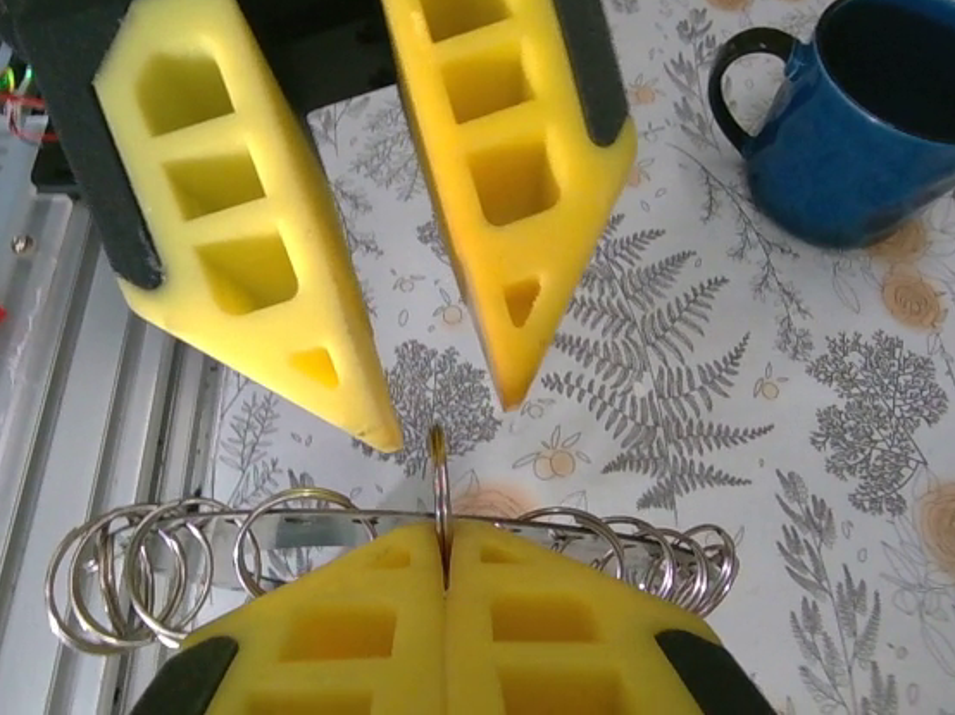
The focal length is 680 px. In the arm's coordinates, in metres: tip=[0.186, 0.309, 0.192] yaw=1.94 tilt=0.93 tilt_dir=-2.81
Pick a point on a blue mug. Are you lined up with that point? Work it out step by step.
Blue mug: pixel (871, 114)
Spot straight below the gripper: (423, 621)
Error right in the image ≈ 0.172 m
Error up in the image ≈ 0.167 m
Image right, in the arm's axes = (cos(yaw), sin(yaw)) = (cos(1.94), sin(1.94)) = (-0.361, 0.933)
Image up, in the arm's axes = (-sin(yaw), cos(yaw)) = (-0.933, -0.361)
Move = error right × image right + error up × image up = 0.172 × (-0.361, 0.933) + 0.167 × (-0.933, -0.361) = (-0.218, 0.100) m
Target = tip + move = (0.186, 0.309) + (-0.218, 0.100) = (-0.032, 0.409) m
Length of the move = √((-0.218)² + 0.100²) = 0.240 m
Lined up (within 0.02 m)? 0.240 ≥ 0.02, so no
